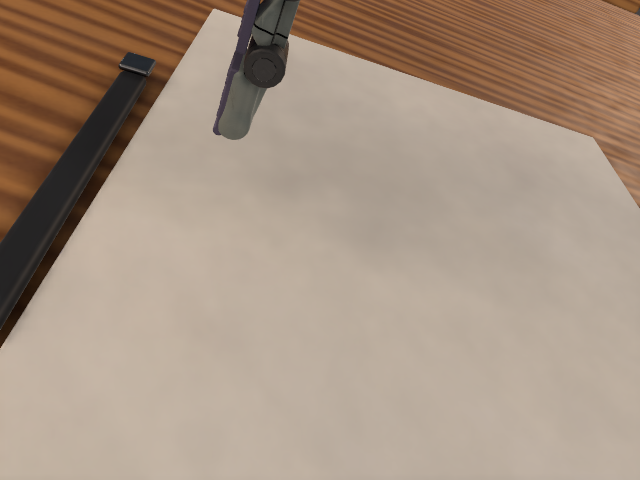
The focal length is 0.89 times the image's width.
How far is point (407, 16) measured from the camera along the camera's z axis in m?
0.627

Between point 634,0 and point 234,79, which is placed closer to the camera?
point 234,79

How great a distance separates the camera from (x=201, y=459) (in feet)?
0.588

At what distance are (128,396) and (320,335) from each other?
0.259 feet

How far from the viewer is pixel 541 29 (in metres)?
0.785

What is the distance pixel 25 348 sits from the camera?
0.188 metres

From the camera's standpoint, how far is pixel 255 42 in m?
0.203

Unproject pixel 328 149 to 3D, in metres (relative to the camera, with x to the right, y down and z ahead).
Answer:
(0.005, -0.055, 0.349)

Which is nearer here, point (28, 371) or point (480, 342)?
point (28, 371)

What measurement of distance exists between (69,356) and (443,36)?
21.25 inches

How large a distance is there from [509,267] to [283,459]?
18.1cm

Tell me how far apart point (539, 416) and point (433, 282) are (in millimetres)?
78

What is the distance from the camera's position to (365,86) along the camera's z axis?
0.439m

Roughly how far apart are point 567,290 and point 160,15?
1.112 ft

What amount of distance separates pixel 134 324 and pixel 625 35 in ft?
3.287

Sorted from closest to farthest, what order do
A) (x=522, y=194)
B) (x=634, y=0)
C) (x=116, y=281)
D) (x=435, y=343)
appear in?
(x=116, y=281) → (x=435, y=343) → (x=522, y=194) → (x=634, y=0)

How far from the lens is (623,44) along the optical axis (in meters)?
0.884

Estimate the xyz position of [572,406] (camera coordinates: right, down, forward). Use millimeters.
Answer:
(110, 72, 249)

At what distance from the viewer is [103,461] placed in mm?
169

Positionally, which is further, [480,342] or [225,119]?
[480,342]

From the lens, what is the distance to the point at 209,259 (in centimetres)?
24.6

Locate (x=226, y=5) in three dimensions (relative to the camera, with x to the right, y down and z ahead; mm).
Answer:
(-79, -198, 482)

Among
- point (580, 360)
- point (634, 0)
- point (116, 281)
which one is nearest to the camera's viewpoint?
point (116, 281)
